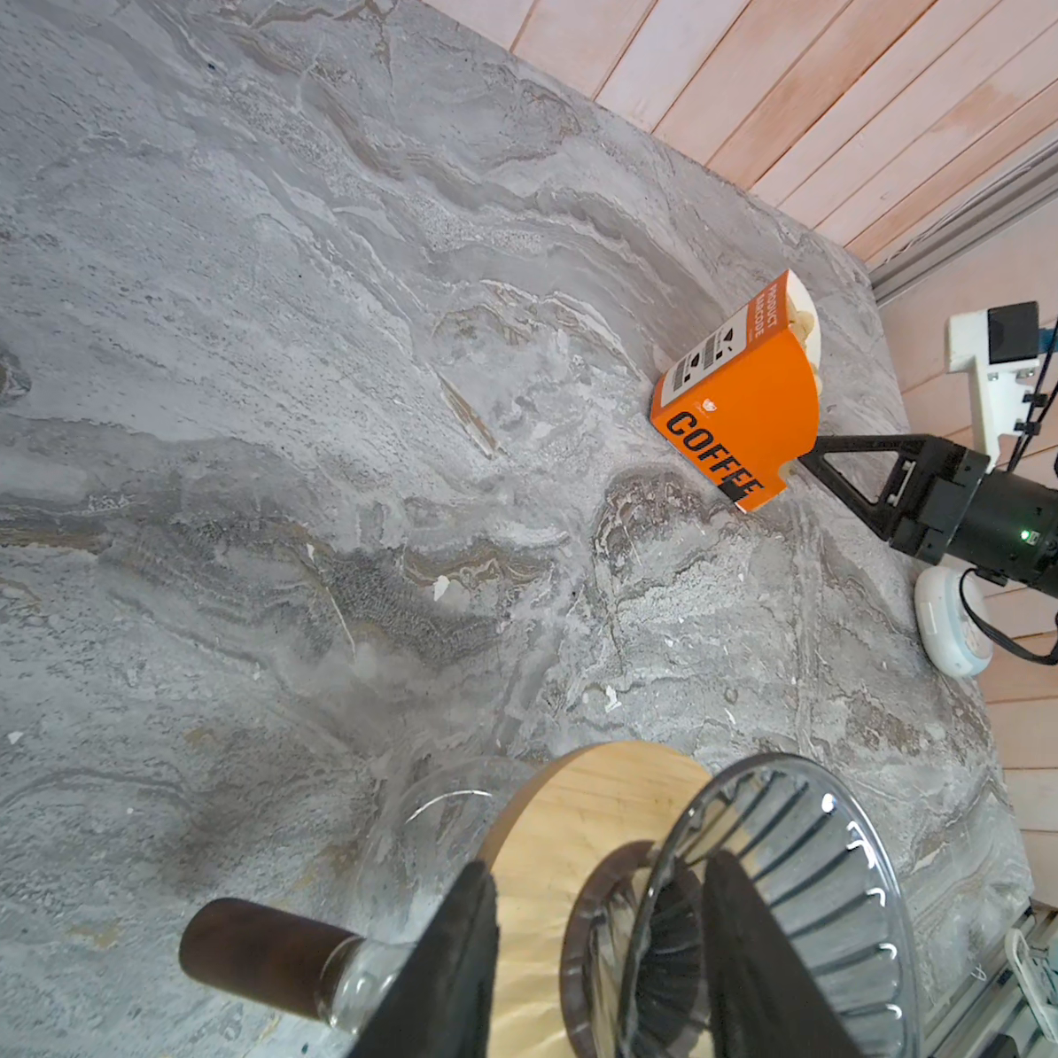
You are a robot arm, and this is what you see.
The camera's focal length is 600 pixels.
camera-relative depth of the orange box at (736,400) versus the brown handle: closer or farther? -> farther
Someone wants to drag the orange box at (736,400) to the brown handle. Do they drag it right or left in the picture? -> left
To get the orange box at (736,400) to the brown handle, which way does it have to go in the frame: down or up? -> down
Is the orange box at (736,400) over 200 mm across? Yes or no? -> no
